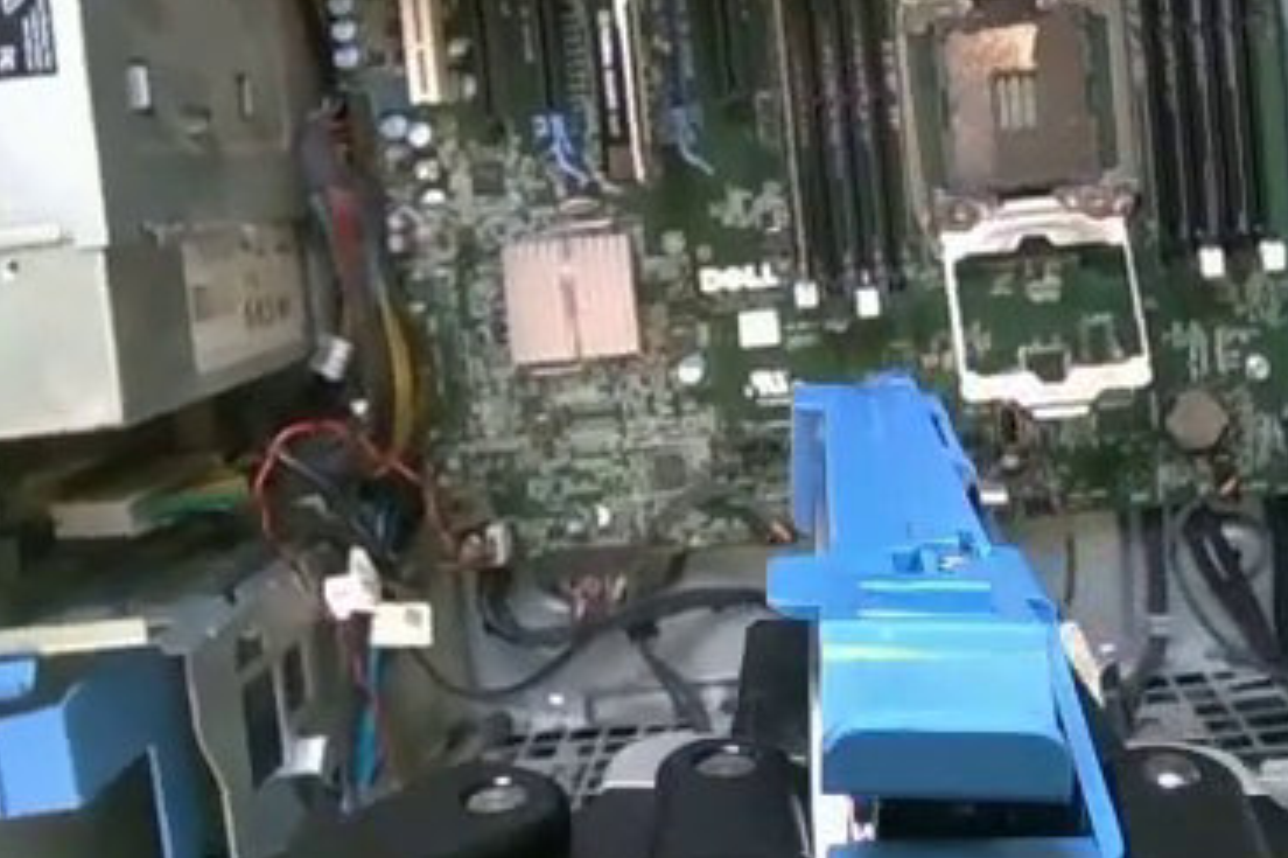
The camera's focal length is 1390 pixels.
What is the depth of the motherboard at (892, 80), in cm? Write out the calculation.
Physical span ≈ 31.3 cm
Edge pixels: (373, 144), (1277, 34)
Span in the image = √((1277 - 373)² + (144 - 34)²) = 911 px
Distance from the camera = focal length × physical span / span in the image = 1390 × 31.3 / 911 = 47.8 cm
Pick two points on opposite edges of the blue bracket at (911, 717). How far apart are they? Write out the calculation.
Physical span ≈ 2.2 cm
Edge pixels: (821, 734), (1076, 688)
Span in the image = √((1076 - 821)² + (734 - 688)²) = 259 px
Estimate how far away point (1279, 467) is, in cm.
48.7
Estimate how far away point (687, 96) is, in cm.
48.1
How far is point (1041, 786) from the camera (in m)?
0.107
